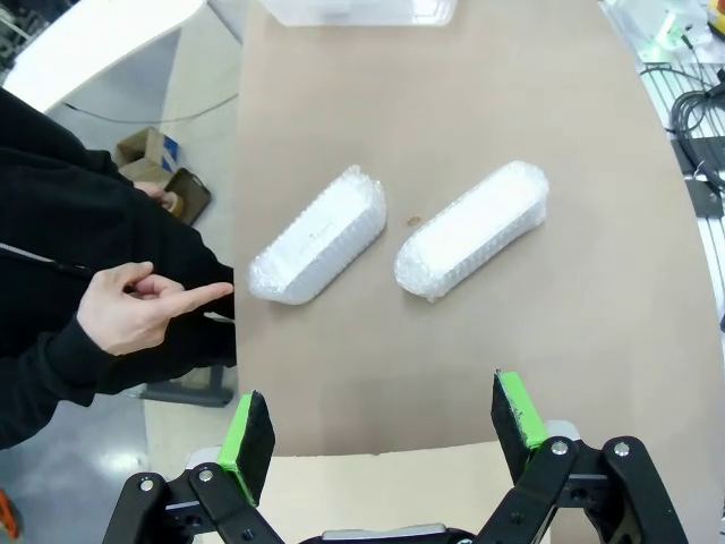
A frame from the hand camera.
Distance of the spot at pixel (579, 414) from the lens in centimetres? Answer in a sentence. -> The camera is 37.9 centimetres from the spot at pixel (579, 414).
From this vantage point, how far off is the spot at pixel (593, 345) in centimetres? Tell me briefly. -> 39.0 centimetres.
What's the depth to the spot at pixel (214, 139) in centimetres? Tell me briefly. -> About 179.9 centimetres from the camera.
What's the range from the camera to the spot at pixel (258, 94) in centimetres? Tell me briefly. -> Around 58.2 centimetres.
